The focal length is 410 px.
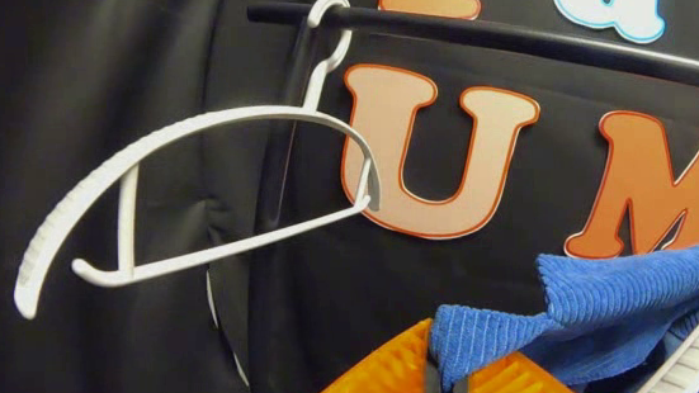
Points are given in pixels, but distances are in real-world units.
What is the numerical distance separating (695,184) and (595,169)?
219mm

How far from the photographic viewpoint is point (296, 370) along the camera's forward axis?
919mm

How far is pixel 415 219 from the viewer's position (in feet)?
2.210

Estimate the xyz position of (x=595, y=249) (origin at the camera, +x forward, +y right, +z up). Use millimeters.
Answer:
(624, 426, -126)

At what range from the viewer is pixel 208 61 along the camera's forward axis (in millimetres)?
662

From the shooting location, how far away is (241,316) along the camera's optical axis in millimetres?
830

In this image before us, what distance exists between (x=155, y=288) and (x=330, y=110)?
0.490 meters

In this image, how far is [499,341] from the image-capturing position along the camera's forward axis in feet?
0.368

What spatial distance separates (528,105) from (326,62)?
0.453 metres

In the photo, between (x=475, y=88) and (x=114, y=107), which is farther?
(x=475, y=88)

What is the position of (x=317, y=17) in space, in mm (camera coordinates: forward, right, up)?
(230, -25, 124)

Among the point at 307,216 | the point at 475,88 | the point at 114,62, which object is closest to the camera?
the point at 114,62

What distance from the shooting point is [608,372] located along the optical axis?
0.130 metres

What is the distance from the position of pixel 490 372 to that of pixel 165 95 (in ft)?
2.084

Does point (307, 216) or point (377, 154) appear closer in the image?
point (377, 154)

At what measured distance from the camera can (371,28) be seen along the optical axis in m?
0.233

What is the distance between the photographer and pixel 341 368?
0.859 metres

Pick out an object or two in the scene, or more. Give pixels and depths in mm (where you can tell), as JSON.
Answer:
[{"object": "black rail", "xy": [629, 61], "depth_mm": 164}, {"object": "blue garment", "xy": [617, 302]}]
